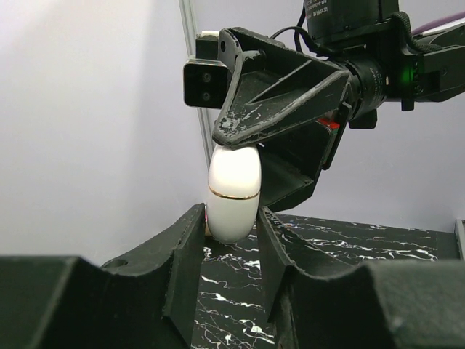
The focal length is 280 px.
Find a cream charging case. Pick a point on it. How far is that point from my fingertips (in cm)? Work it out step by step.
Where the fingertips would meet: at (229, 214), depth ≈ 14.9 cm
Cream charging case: at (235, 174), depth ≈ 11.9 cm
Ahead = object depth - fingertip depth = 11.9 - 14.9 = -3.0 cm
Right of the fingertips ≈ 0.3 cm
Down from the fingertips ≈ -2.1 cm
Total distance = sqrt(ahead^2 + right^2 + down^2) = sqrt((-3.0)^2 + 0.3^2 + (-2.1)^2) = 3.7 cm
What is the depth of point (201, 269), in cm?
66.0
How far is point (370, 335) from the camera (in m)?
0.039
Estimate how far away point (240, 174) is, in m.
0.119
